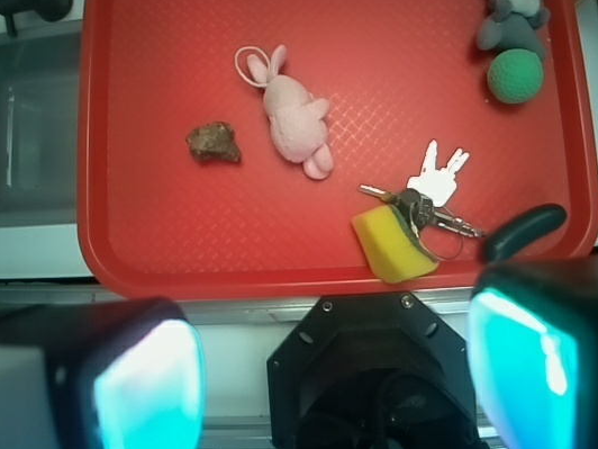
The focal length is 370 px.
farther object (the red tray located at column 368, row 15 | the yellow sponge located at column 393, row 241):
The red tray.
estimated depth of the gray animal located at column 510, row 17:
0.286 metres.
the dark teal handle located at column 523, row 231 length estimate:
0.075 metres.
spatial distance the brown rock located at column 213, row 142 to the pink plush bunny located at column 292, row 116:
0.067 metres.
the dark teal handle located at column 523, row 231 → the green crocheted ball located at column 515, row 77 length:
0.119 metres.
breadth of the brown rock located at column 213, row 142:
0.036 metres.
